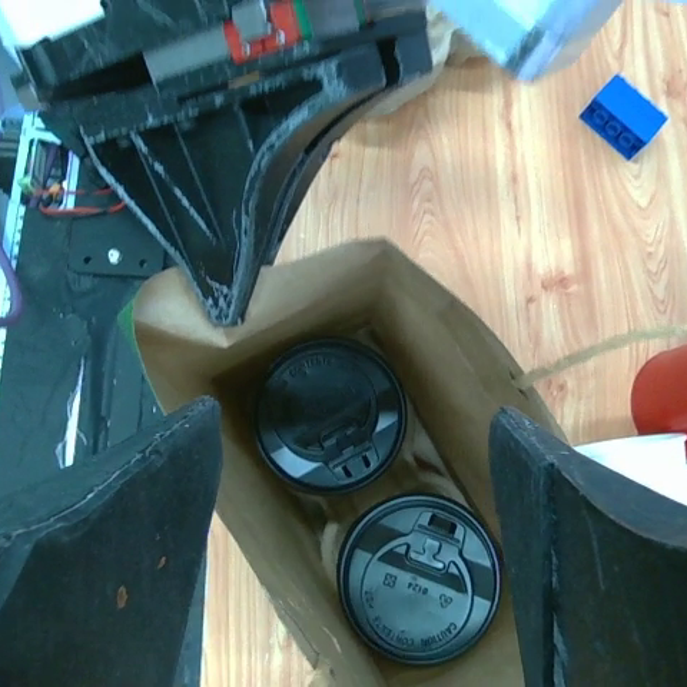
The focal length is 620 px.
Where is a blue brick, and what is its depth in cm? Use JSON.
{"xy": [623, 115], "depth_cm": 55.3}
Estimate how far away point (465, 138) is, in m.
0.56
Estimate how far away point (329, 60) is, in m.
0.14
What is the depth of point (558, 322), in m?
0.53
